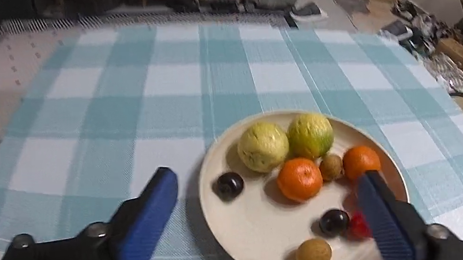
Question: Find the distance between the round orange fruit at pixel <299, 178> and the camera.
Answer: approximately 0.258 m

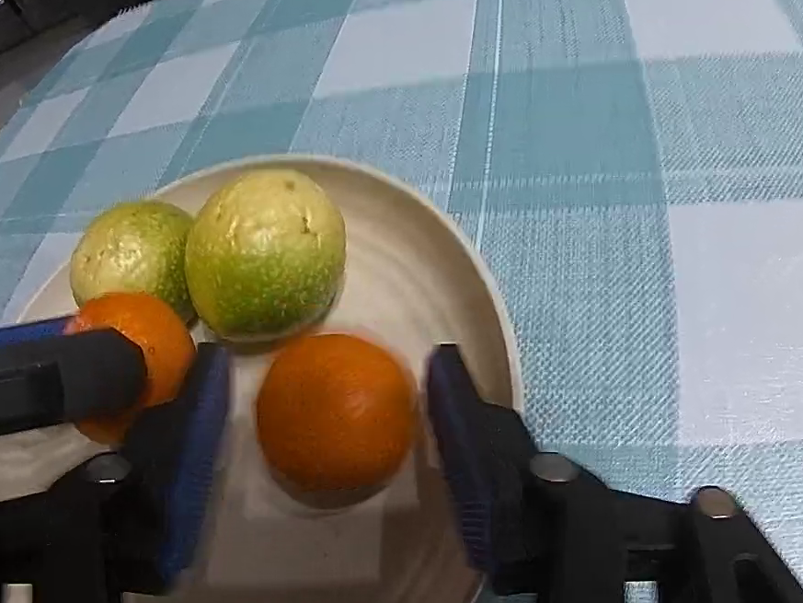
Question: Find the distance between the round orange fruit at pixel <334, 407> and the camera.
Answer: approximately 0.114 m

